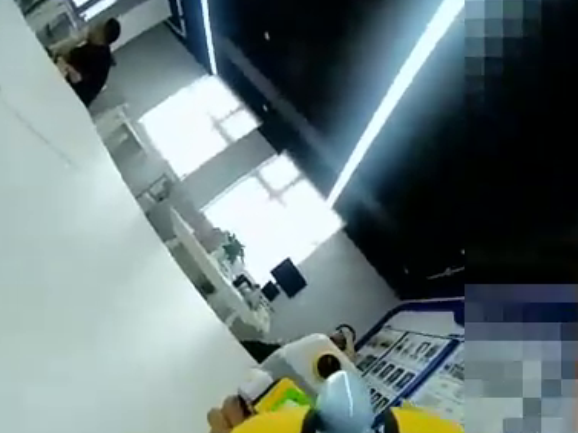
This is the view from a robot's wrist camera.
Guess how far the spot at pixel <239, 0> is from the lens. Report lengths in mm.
I'd estimate 3323 mm.
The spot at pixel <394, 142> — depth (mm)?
About 2983 mm.
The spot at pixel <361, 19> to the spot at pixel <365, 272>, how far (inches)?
approx 139.3 in
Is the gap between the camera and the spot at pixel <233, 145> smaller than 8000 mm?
Yes
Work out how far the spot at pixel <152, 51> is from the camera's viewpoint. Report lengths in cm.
About 502.1 cm from the camera.
